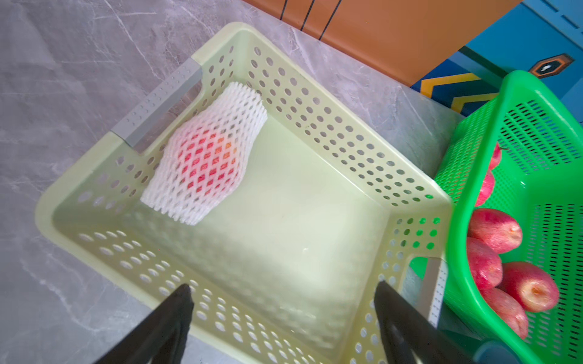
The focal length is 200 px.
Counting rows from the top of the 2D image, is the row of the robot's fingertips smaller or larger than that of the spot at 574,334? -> smaller
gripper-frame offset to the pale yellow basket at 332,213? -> 62 mm to the right / 68 mm down / 154 mm forward
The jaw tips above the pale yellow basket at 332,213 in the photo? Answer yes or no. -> no
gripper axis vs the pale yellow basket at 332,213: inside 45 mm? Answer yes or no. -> no
